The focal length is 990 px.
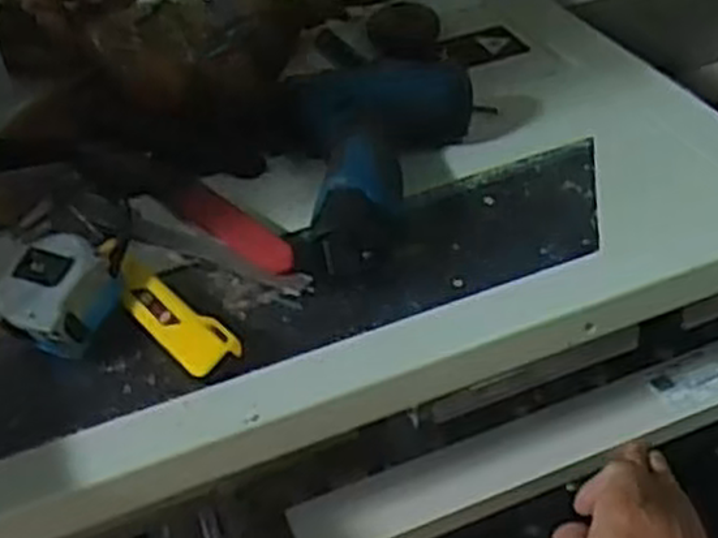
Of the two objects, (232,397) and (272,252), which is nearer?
(232,397)

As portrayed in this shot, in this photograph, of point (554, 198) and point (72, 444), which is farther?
point (554, 198)

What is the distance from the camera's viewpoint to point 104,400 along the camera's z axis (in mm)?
560

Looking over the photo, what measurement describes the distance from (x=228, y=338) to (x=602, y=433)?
10.08 inches

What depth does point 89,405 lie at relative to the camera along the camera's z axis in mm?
557

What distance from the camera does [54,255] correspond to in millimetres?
580

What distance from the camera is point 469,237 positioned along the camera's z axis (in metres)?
0.64

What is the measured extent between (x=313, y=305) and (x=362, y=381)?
2.62 inches

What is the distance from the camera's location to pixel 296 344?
568 mm

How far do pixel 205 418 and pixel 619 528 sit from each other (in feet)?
0.75

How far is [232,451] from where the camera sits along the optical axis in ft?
1.74

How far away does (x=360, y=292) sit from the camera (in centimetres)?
60.1

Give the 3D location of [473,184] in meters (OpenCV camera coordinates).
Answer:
(0.080, -0.059, 0.686)

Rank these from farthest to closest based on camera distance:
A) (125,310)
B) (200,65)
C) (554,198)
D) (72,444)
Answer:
(200,65) → (554,198) → (125,310) → (72,444)

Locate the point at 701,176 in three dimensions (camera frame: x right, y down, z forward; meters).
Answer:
(0.229, -0.062, 0.657)

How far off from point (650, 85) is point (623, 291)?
243mm

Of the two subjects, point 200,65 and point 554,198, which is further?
point 200,65

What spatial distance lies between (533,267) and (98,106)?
1.204 feet

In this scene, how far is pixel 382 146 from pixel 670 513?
0.29 m

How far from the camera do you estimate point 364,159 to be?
0.64m

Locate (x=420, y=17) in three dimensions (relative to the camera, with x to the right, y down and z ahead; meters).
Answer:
(0.053, -0.217, 0.856)

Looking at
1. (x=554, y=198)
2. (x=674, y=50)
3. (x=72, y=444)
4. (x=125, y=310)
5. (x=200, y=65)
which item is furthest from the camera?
(x=674, y=50)

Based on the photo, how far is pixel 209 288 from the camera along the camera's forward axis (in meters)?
0.62
